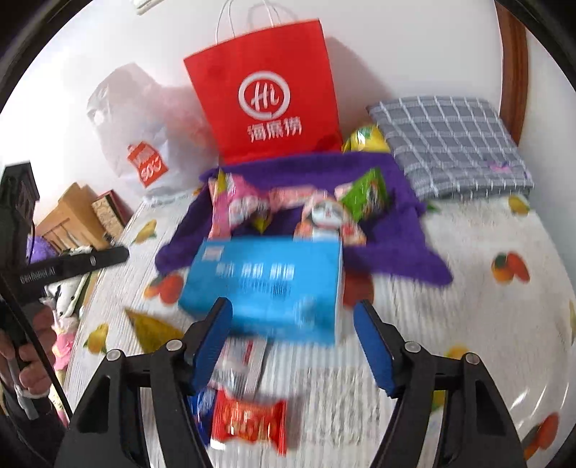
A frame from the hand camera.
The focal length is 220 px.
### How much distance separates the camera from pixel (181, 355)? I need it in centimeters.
6.6 cm

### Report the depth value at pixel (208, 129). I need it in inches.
15.7 in

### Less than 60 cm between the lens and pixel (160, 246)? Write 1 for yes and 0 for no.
1

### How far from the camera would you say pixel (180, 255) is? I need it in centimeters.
27.9 cm

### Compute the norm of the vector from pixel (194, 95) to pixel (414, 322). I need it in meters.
0.568 m

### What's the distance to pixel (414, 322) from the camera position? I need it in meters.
0.189 m

